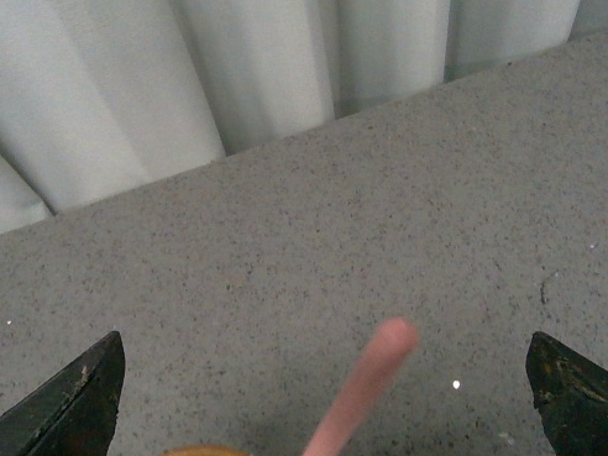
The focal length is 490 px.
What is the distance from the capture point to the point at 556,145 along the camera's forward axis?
397mm

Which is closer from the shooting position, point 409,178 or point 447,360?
point 447,360

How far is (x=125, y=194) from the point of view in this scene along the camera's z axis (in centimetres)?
43.3

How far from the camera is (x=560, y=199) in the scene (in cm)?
36.6

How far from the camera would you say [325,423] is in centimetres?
12.8

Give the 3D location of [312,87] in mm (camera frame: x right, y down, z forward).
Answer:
(7, -123, 431)

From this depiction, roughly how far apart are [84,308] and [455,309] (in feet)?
0.890

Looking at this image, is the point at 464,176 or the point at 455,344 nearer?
the point at 455,344

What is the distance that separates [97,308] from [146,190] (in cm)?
11.6

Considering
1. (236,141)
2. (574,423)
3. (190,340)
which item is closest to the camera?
(574,423)

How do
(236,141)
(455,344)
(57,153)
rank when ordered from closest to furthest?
(455,344)
(57,153)
(236,141)

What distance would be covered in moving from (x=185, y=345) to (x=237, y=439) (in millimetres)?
76

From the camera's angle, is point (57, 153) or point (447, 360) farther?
point (57, 153)

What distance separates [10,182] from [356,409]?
1.292 ft

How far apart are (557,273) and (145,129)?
323mm

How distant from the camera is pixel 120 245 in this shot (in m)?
0.400

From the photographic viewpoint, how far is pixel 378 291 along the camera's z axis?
1.125 ft

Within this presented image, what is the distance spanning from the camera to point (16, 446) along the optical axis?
0.210 feet

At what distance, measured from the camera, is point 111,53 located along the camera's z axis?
0.338 m

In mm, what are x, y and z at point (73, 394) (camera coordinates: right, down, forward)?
(-37, 26, 75)

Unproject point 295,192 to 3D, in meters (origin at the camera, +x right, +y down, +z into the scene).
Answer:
(-0.007, -0.029, 0.406)

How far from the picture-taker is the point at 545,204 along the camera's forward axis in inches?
14.41

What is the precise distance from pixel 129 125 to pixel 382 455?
0.986ft
